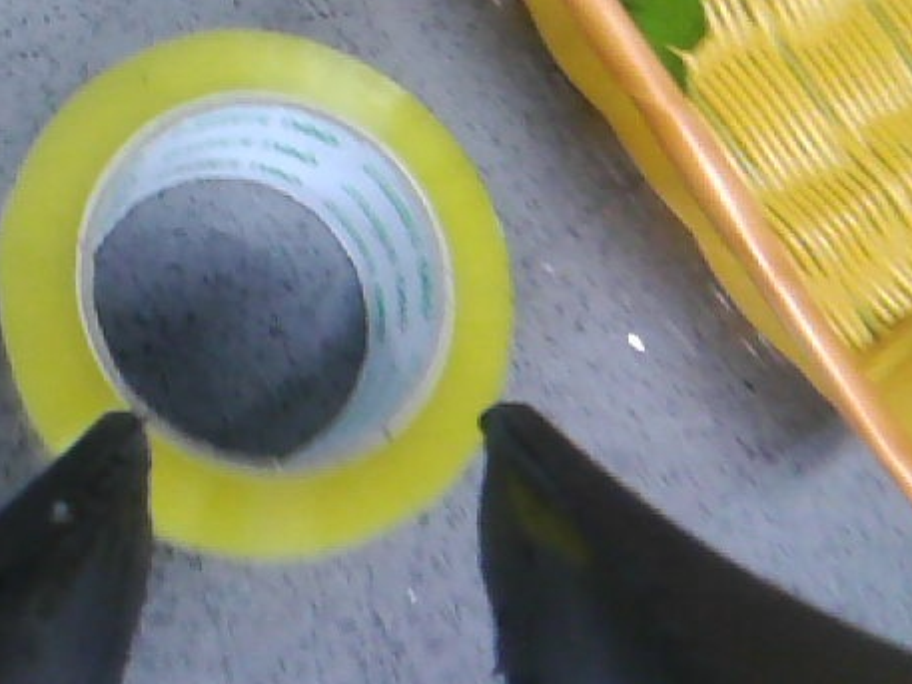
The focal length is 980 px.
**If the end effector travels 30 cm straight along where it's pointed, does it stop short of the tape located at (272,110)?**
No

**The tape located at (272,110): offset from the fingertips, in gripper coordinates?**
Left by 0.8 cm, up by 2.3 cm, forward by 11.7 cm

